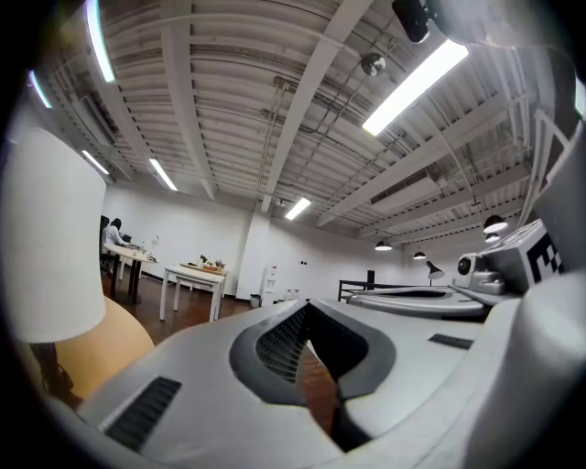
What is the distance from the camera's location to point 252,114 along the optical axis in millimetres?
1472

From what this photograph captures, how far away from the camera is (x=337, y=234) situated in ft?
15.554

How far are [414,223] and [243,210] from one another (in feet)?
17.387

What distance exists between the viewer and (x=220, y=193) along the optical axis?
3.541 meters

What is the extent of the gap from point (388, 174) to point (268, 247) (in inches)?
128.92

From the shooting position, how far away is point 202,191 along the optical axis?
3332 millimetres

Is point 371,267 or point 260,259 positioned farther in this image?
point 371,267

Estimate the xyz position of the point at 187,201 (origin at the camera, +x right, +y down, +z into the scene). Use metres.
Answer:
(-3.245, -0.792, 3.112)

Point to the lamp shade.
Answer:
(51, 239)

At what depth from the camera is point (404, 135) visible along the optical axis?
1.418m

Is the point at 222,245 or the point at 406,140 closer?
the point at 406,140

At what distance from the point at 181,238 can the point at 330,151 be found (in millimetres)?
4027

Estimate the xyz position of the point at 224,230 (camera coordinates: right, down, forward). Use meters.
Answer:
(-2.158, 0.024, 3.443)

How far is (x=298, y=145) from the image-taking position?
1.966 metres

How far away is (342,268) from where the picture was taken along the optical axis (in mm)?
4535

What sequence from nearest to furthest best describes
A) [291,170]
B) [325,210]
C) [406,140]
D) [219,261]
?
[406,140] → [291,170] → [219,261] → [325,210]

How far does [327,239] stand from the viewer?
4.538 m

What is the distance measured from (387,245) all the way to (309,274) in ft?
8.059
